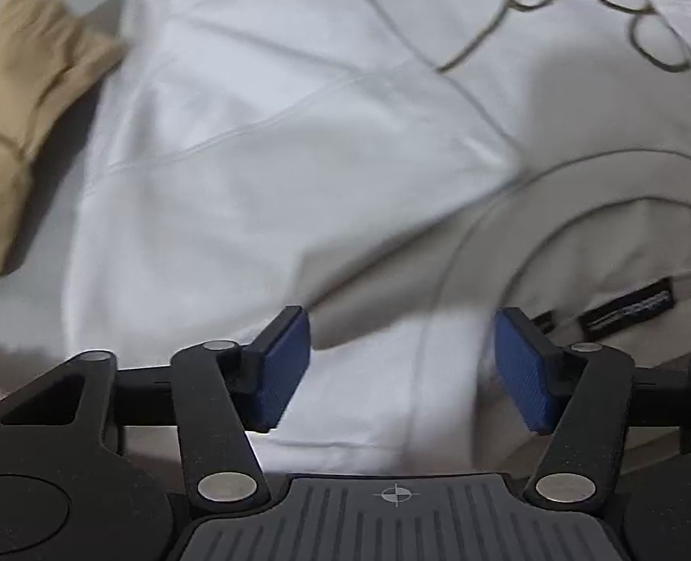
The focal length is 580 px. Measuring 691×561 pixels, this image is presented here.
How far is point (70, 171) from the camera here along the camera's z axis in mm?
232

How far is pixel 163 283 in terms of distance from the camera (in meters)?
0.196

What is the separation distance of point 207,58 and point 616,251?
0.608 ft

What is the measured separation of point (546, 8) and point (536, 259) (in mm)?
127

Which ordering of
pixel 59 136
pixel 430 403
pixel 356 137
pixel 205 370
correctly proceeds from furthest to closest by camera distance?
pixel 59 136 → pixel 356 137 → pixel 430 403 → pixel 205 370

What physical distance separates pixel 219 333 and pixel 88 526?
0.430ft

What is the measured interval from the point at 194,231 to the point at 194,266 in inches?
0.54

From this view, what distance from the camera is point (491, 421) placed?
178 mm

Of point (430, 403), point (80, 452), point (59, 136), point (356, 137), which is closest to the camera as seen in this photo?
point (80, 452)

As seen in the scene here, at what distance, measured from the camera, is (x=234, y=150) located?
0.701 ft

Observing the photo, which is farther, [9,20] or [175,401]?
[9,20]

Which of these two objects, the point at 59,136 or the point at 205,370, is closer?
the point at 205,370

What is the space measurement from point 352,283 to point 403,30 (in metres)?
0.120

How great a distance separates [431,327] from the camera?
0.593ft

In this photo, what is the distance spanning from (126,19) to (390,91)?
0.505ft

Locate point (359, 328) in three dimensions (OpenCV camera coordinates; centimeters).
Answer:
(0.4, 1.5, 18.4)

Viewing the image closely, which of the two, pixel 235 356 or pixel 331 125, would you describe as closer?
pixel 235 356

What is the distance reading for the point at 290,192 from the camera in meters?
0.204

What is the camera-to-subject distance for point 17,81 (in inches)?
8.45

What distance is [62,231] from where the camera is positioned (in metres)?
0.221

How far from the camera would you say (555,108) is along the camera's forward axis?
0.663 ft

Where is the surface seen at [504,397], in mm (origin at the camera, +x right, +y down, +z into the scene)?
(50, 39, 178)

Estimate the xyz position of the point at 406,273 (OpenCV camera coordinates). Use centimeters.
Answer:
(2.0, -0.2, 18.6)
